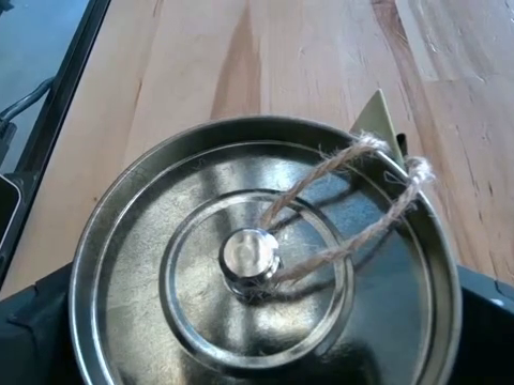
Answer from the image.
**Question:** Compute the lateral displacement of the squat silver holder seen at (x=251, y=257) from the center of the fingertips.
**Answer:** 5 mm left

